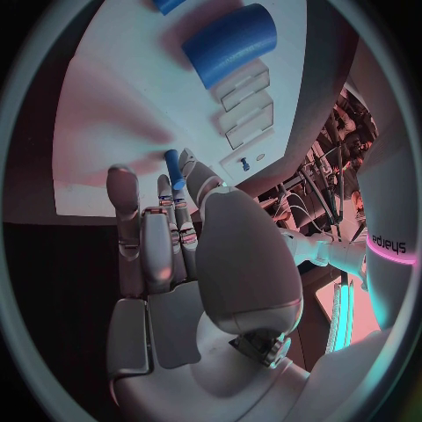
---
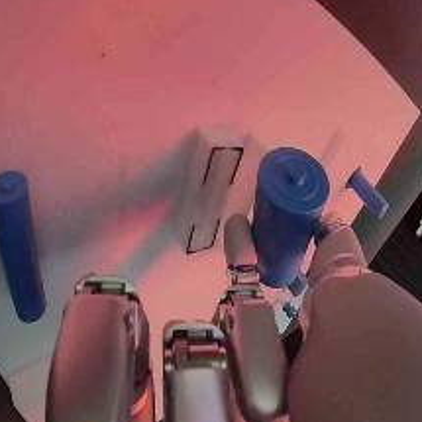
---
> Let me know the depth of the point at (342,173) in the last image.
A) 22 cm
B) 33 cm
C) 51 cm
A) 22 cm
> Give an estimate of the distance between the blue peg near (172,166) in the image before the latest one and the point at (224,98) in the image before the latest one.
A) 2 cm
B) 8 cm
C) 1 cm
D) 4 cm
B) 8 cm
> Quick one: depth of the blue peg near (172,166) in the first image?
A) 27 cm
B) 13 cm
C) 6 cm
B) 13 cm
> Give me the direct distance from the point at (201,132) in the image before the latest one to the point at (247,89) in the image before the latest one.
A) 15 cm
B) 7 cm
B) 7 cm
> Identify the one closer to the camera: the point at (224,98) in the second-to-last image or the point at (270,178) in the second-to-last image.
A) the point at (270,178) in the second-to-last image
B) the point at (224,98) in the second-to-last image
B) the point at (224,98) in the second-to-last image
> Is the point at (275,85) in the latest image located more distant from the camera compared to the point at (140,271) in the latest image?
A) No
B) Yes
A) No
